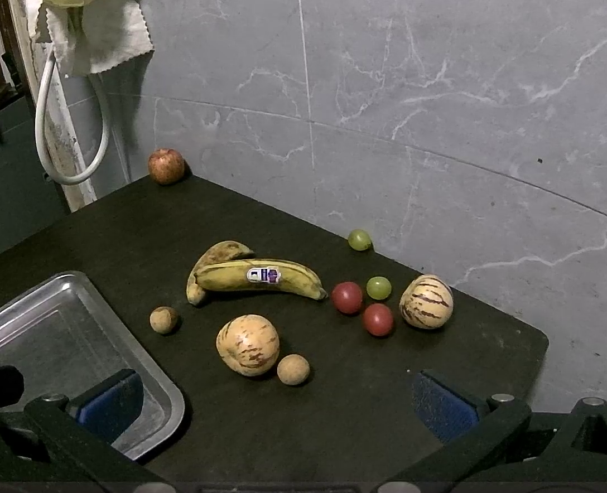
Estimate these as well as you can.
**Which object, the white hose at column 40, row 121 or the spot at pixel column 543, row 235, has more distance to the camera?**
the white hose at column 40, row 121

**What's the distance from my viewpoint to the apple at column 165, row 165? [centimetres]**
about 68 centimetres

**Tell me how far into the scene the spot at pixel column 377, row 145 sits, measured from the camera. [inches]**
about 17 inches

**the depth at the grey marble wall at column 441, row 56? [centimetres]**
about 34 centimetres

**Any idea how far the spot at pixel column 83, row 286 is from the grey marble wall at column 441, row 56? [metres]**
about 0.47 metres

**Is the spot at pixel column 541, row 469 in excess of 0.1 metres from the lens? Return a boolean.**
false

